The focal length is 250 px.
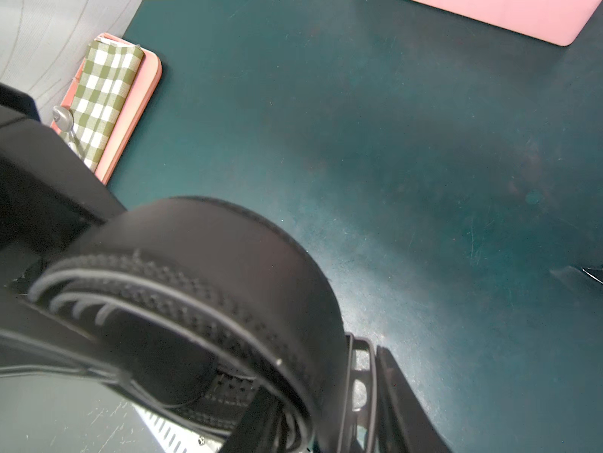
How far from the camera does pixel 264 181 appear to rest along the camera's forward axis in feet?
1.187

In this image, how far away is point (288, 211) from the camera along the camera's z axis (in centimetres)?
33.9

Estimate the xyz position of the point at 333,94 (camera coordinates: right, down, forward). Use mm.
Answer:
(46, -167, 341)

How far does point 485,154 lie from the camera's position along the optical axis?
0.835 feet

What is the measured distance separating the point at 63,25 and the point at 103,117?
7.27 inches

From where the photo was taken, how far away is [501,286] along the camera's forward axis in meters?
0.231

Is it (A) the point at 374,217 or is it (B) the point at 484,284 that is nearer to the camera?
(B) the point at 484,284

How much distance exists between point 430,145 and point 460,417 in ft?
0.856

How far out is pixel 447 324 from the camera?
24.6cm

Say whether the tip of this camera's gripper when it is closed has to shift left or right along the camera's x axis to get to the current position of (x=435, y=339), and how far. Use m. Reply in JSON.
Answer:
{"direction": "right", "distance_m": 0.128}

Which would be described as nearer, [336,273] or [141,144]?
[336,273]

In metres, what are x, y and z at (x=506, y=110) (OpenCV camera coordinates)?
(0.223, -0.117, 0.253)

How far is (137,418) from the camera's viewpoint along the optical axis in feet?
1.248

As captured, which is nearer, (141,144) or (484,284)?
(484,284)

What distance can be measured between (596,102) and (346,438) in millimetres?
359

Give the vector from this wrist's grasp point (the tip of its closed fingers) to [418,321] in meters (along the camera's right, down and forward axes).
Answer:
(0.114, 0.044, 0.161)

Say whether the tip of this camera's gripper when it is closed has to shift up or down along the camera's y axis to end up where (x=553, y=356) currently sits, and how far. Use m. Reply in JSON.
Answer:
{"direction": "down", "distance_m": 0.059}

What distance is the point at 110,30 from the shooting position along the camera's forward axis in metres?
0.560

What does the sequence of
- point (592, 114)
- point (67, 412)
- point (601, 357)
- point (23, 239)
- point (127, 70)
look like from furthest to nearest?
point (127, 70)
point (67, 412)
point (592, 114)
point (601, 357)
point (23, 239)

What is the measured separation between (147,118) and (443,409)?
59.6cm

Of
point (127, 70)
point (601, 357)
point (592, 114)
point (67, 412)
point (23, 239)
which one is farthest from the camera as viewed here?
point (127, 70)

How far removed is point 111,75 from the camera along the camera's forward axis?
1.683 ft

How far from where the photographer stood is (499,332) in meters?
0.227

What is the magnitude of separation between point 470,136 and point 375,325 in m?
0.221

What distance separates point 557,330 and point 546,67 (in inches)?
9.88

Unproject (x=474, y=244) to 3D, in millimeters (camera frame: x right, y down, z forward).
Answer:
(179, 18, 246)

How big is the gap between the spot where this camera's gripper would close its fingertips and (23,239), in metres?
0.115
